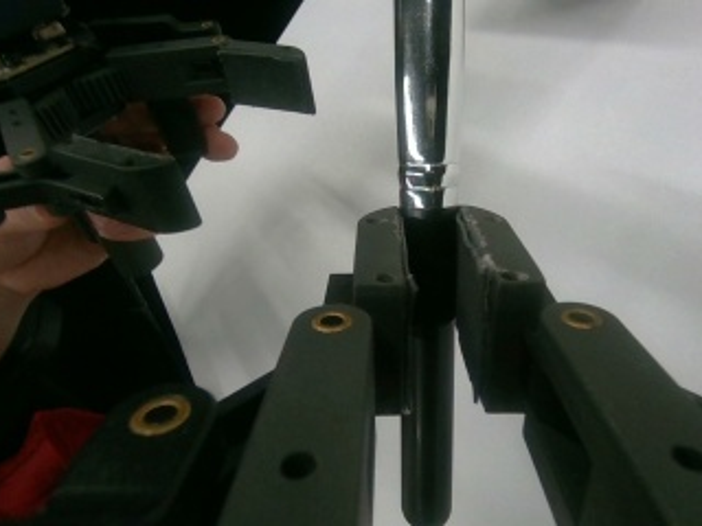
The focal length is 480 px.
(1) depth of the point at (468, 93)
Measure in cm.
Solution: Approximately 23.8cm
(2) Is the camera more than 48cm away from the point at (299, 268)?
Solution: No
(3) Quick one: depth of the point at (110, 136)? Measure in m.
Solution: Approximately 0.222m
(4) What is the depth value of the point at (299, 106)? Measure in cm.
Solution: Approximately 19.0cm
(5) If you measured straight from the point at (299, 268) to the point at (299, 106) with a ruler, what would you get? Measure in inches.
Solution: Approximately 4.6in
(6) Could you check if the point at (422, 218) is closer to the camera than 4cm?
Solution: No
